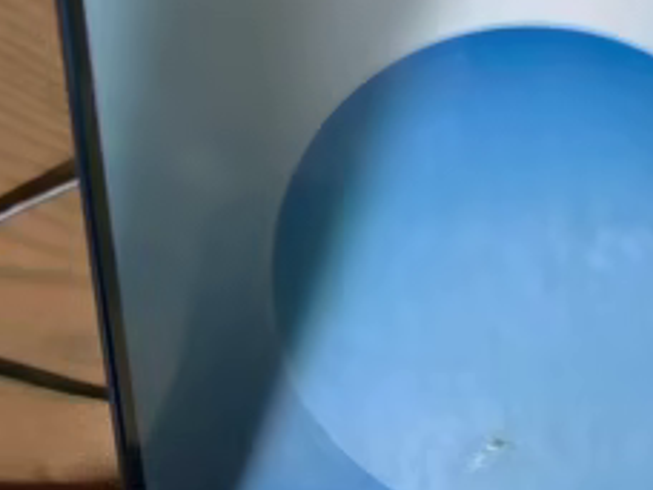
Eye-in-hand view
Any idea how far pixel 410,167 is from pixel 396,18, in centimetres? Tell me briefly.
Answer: About 1.2 cm apart.
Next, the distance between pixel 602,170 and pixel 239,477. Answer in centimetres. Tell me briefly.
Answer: Just about 4.3 cm.
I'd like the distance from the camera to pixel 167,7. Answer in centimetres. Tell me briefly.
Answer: Roughly 7.6 cm.
